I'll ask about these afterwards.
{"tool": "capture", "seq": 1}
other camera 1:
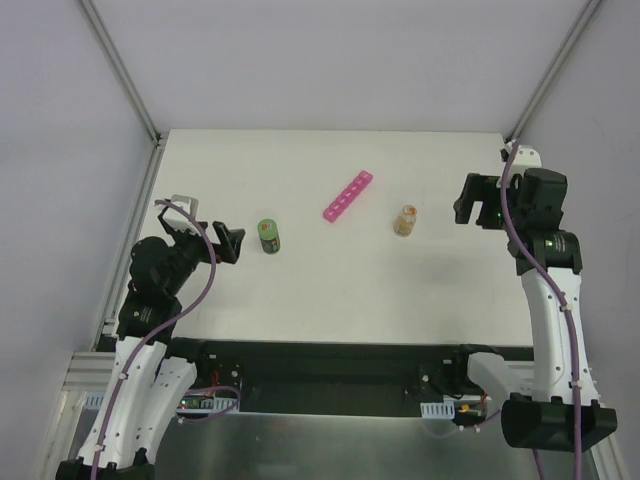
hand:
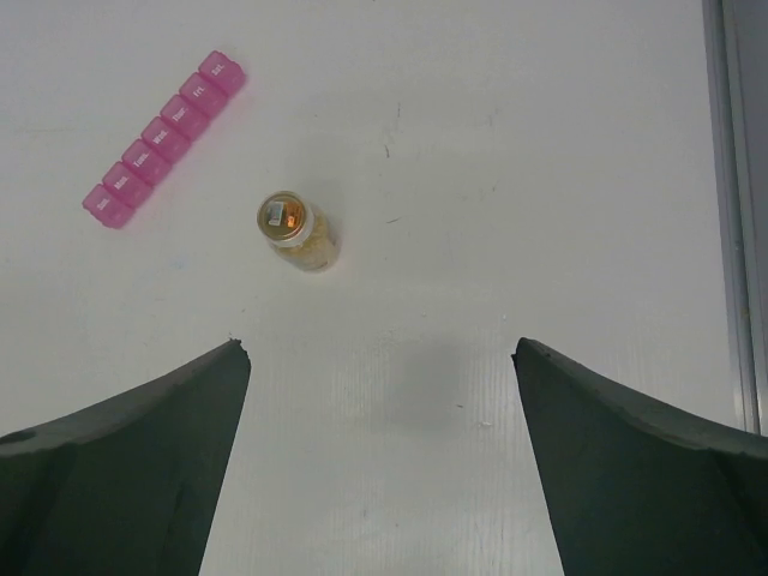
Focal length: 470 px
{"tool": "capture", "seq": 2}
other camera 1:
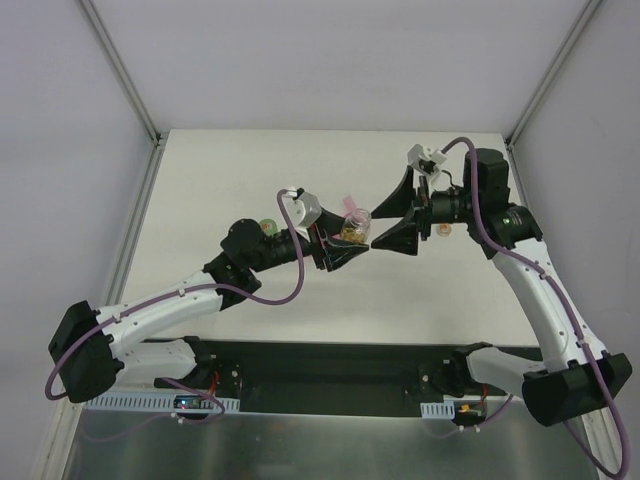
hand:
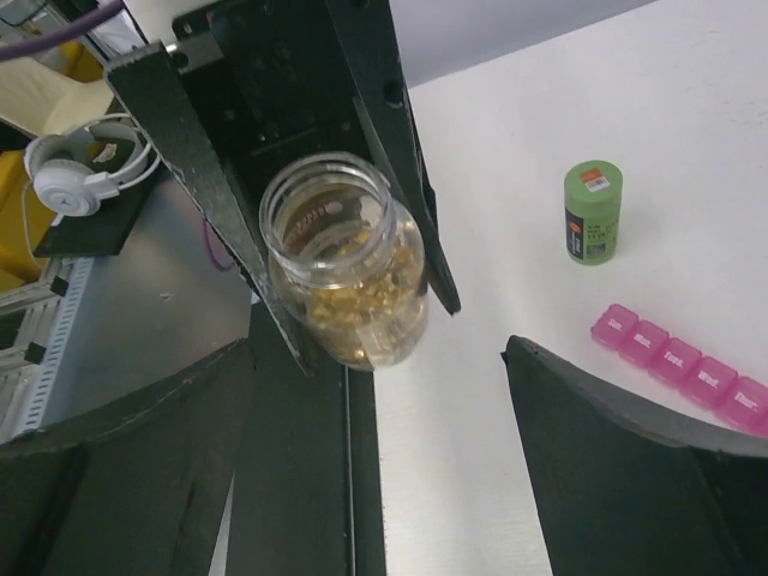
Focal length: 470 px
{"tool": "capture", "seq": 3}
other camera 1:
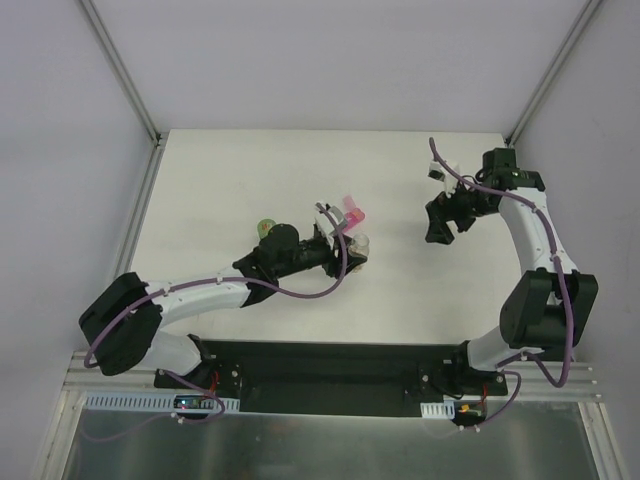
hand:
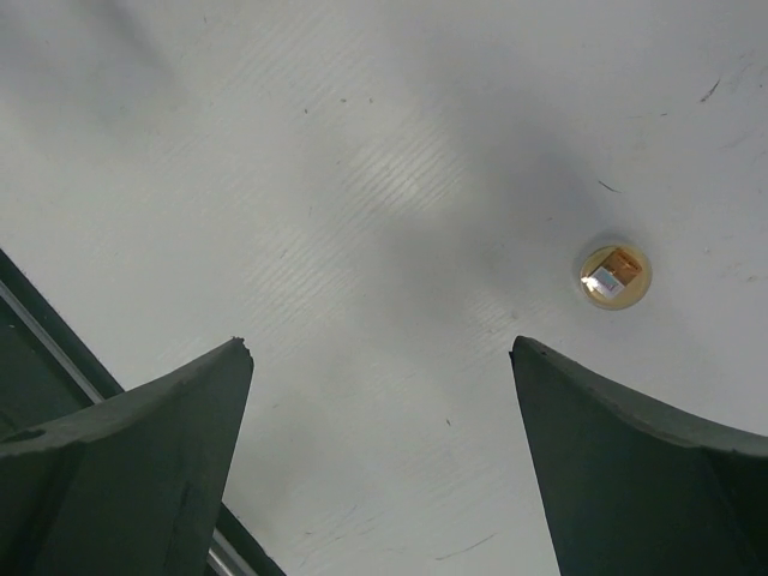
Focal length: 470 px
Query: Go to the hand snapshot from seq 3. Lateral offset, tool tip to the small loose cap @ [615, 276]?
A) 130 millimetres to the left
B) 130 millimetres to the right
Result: B
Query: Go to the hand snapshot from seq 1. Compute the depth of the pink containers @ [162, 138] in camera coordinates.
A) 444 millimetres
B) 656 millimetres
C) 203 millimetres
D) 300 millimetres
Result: A
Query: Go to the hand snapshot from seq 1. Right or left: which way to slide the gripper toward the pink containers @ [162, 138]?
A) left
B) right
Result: A
